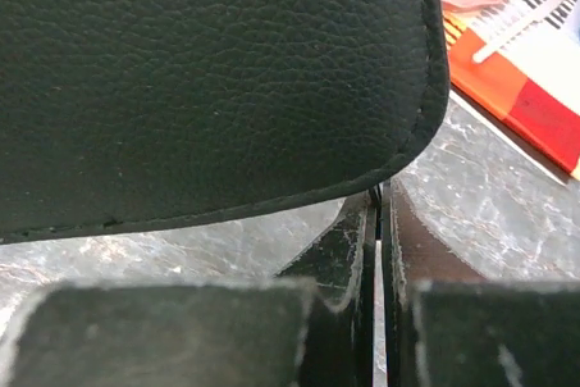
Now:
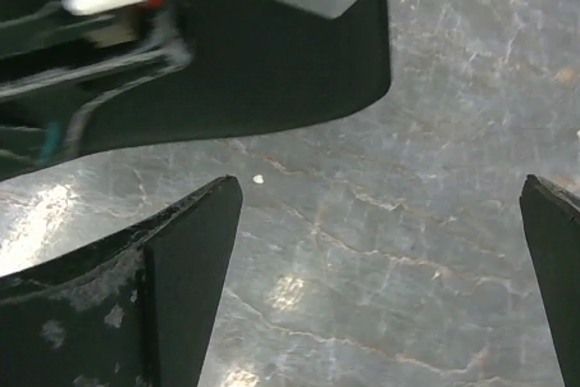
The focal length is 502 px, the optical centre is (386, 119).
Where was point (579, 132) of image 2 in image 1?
out of view
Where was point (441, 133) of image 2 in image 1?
hidden
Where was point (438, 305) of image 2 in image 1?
out of view
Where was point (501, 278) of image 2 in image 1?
out of view
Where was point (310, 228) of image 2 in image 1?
out of view
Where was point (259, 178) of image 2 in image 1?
hidden
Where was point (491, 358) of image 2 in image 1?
out of view
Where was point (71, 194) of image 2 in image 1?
hidden
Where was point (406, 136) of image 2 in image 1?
hidden
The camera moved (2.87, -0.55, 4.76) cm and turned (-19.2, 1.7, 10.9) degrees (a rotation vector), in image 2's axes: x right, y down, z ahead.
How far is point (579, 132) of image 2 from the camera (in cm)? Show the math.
Same point in image 1: out of view, so can't triangulate
Depth by eye: about 45.9 cm
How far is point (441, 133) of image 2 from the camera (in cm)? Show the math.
Same point in image 1: hidden, so can't triangulate
Depth by eye: about 42.1 cm
